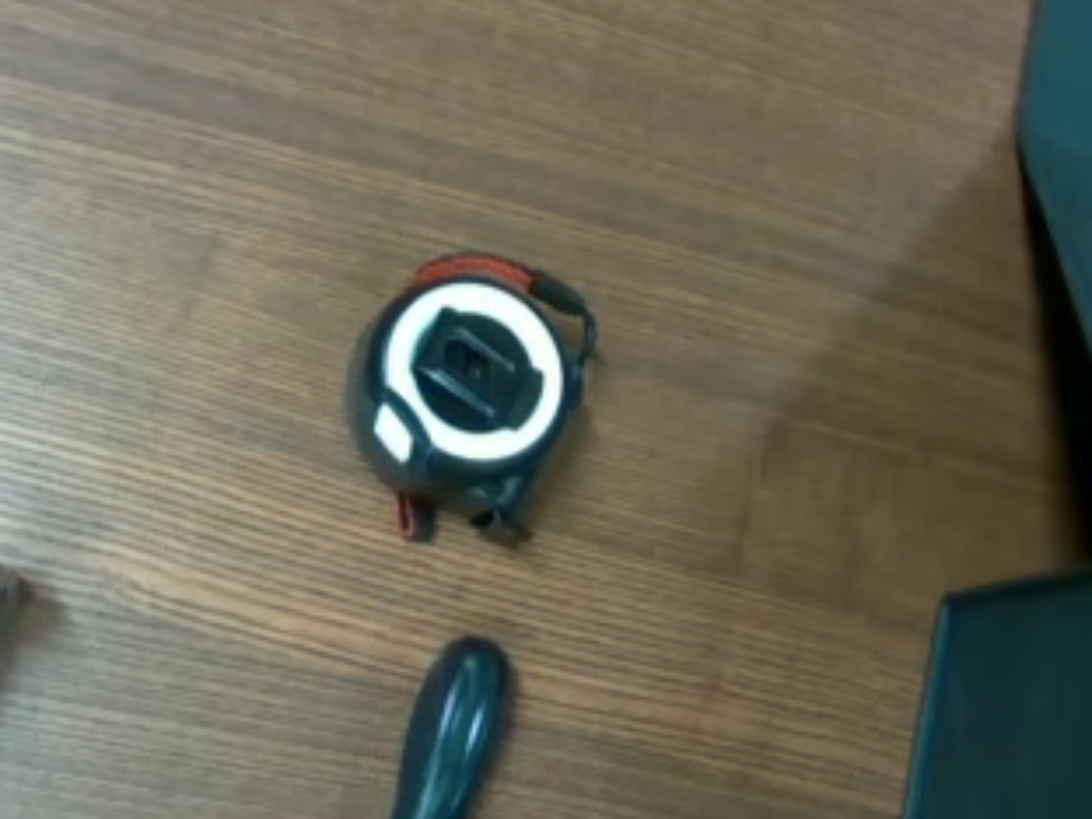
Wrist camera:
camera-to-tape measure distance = 0.28 m
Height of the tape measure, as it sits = 0.04 m
